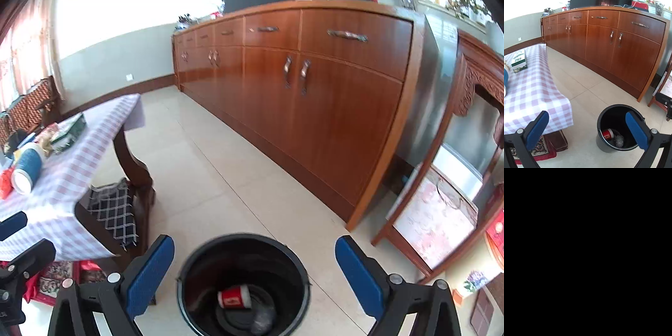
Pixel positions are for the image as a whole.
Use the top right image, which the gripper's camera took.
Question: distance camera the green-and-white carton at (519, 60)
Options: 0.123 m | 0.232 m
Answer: 0.232 m

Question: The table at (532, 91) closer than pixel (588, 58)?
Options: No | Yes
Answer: Yes

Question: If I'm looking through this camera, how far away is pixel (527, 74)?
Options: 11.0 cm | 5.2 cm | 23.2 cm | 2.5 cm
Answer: 23.2 cm

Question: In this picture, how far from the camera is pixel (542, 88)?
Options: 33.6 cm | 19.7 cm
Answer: 19.7 cm

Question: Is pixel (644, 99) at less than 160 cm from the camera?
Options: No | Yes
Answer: Yes

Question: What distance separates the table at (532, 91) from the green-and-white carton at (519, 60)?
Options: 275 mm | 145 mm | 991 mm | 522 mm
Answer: 145 mm

